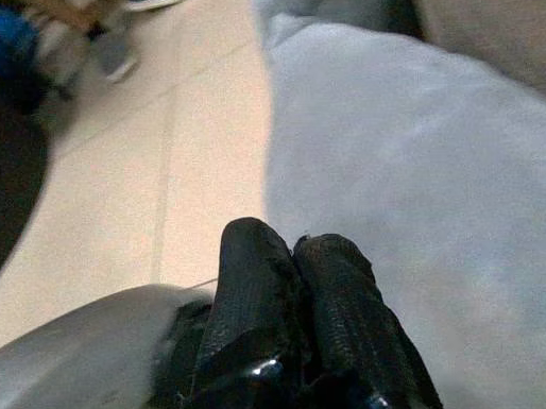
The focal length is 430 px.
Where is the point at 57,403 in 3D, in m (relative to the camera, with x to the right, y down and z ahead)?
(-0.110, 0.102, 0.217)

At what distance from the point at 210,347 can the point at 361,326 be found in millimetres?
22

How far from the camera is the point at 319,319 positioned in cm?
6.6

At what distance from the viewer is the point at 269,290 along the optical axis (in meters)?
0.065

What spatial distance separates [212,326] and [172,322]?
0.793 ft

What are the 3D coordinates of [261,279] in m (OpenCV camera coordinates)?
(-0.002, 0.012, 0.067)

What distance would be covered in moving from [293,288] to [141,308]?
0.792 ft

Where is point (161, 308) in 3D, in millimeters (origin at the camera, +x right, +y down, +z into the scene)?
(-76, 71, 292)

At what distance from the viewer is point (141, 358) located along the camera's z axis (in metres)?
0.261

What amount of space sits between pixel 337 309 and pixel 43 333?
240mm

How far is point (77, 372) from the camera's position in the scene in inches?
9.06

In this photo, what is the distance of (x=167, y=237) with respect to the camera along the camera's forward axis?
0.855 meters

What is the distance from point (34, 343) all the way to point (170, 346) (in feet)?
0.262

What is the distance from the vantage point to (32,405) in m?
0.208

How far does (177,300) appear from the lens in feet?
1.004

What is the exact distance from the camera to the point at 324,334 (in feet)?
0.208

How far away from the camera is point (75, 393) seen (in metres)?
0.225

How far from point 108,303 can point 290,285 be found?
0.816 ft
